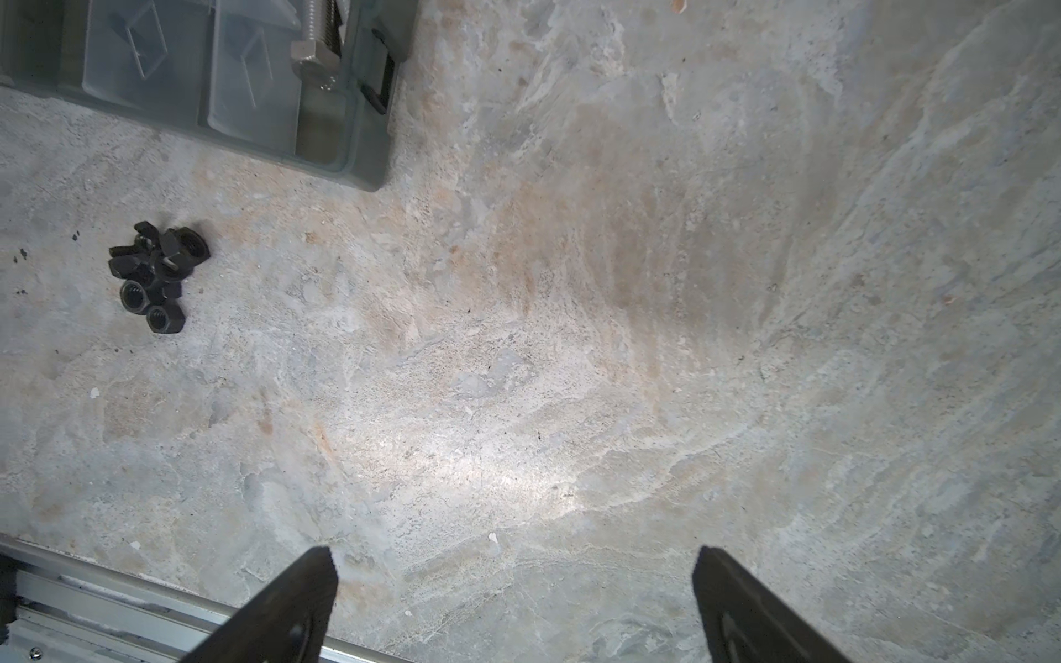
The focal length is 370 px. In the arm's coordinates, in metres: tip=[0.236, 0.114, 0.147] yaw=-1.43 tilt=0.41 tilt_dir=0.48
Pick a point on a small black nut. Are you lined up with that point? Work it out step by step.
Small black nut: pixel (185, 250)
Where the gripper would land: (540, 424)
Error right in the picture ≈ -0.223 m
Error up in the picture ≈ 0.103 m
Picture right, in the arm's axes = (cos(yaw), sin(yaw)) = (cos(-1.43), sin(-1.43)) = (0.140, -0.990)
Picture up, in the arm's axes = (-sin(yaw), cos(yaw)) = (0.990, 0.140)
Move = error right × picture right + error up × picture up = -0.223 × (0.140, -0.990) + 0.103 × (0.990, 0.140) = (0.071, 0.235) m
New position = tip + move = (0.236, 0.114) + (0.071, 0.235) = (0.307, 0.349) m
Distance to move = √(0.071² + 0.235²) = 0.245 m
Lined up (within 0.02 m)? 0.245 ≥ 0.02, so no
